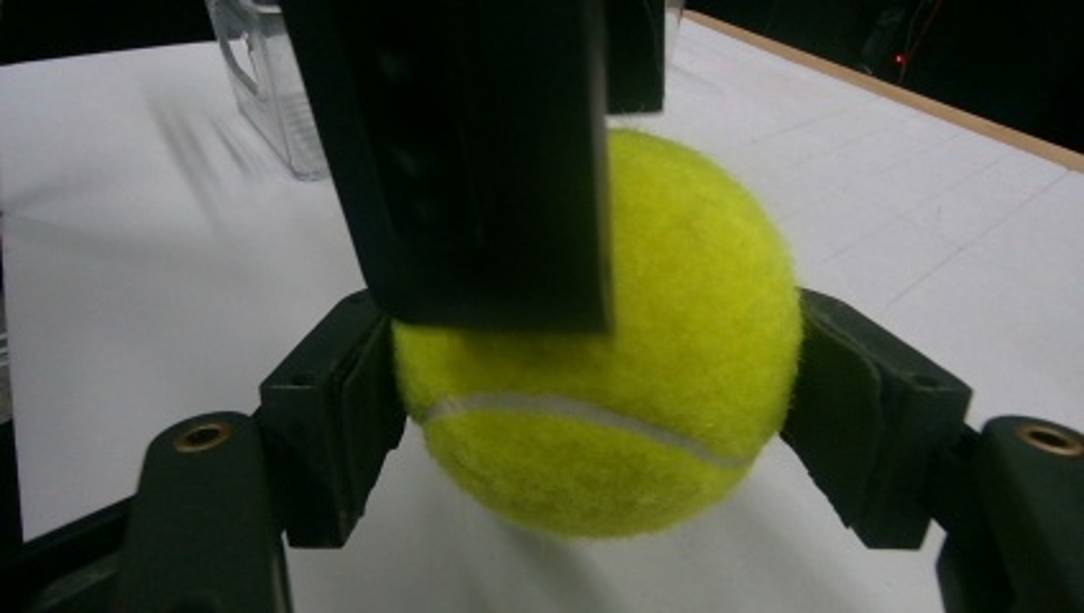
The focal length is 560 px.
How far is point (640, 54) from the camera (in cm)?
13.0
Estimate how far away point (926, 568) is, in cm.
14.3
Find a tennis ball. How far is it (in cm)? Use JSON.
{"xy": [599, 430], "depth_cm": 6.0}
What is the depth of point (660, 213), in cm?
6.0
